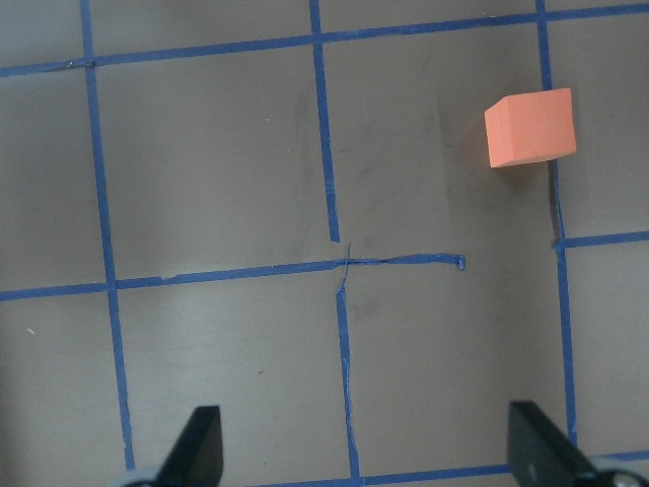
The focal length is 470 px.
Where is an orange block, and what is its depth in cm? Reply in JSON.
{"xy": [530, 127], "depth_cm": 43.6}
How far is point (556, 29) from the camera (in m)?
0.491
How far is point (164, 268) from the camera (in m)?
0.506
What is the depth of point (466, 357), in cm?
50.6
